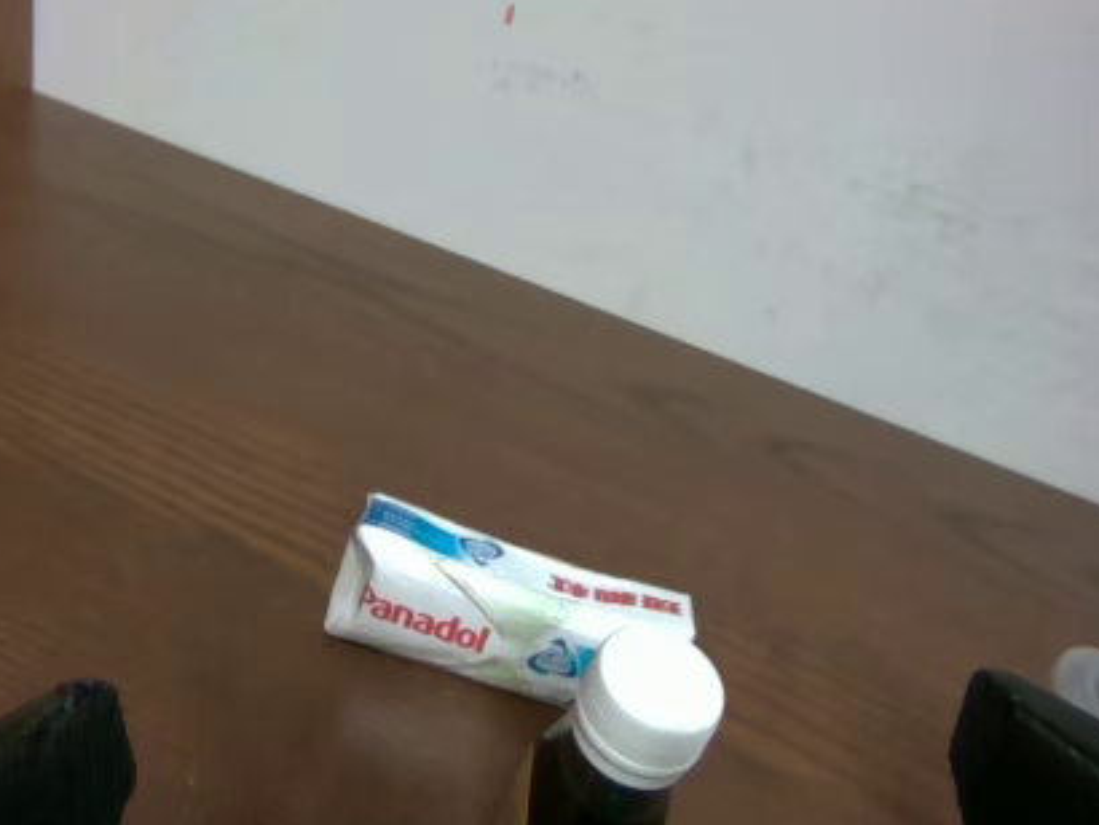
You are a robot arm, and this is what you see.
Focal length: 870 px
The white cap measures 2.8 cm across.
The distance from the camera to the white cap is 18.3 cm.
